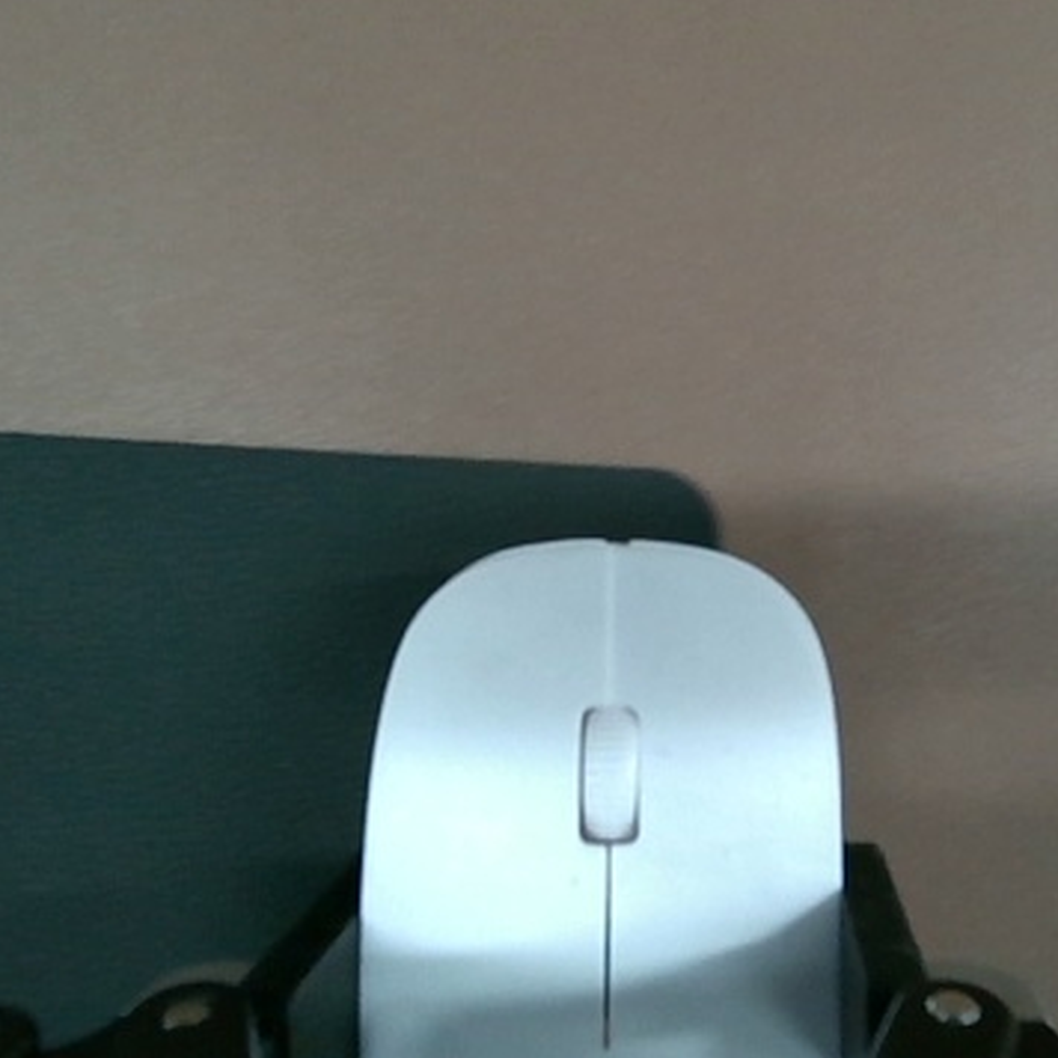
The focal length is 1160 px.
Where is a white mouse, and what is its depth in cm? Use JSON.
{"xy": [601, 854], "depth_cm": 13.1}
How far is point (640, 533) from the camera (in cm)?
18.6
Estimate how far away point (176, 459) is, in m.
0.177
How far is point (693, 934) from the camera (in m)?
0.130
